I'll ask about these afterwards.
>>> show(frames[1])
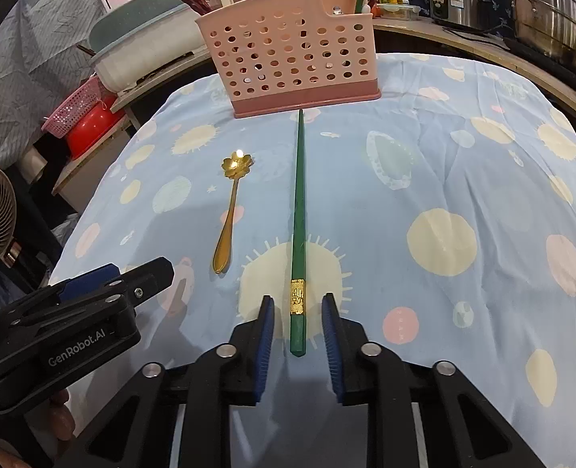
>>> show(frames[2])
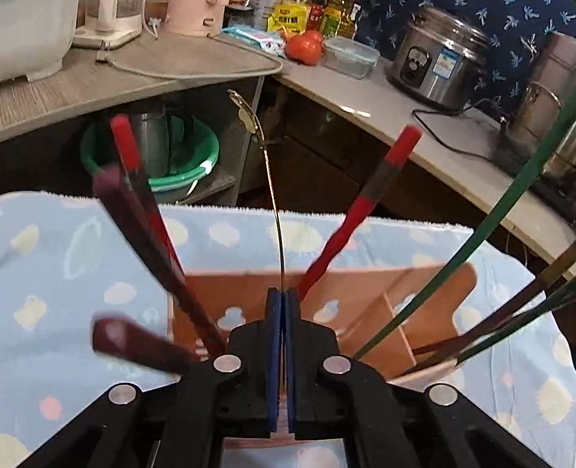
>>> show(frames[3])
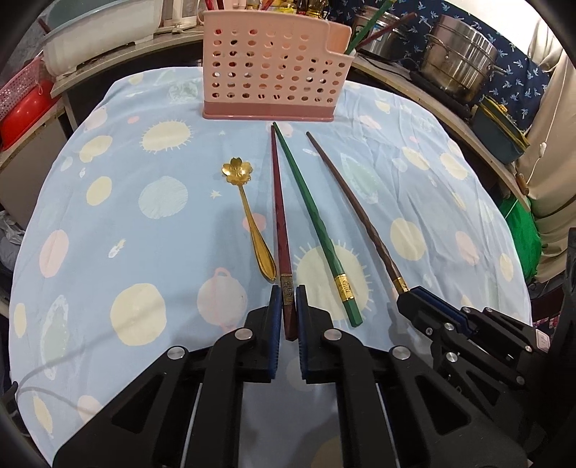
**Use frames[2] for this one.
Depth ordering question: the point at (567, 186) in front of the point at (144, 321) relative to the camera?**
nope

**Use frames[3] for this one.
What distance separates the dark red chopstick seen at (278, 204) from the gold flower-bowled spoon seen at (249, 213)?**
around 2.6 centimetres

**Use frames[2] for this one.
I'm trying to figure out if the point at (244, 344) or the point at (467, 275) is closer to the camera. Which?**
the point at (244, 344)

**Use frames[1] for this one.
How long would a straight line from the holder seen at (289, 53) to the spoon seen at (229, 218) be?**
around 18.8 centimetres

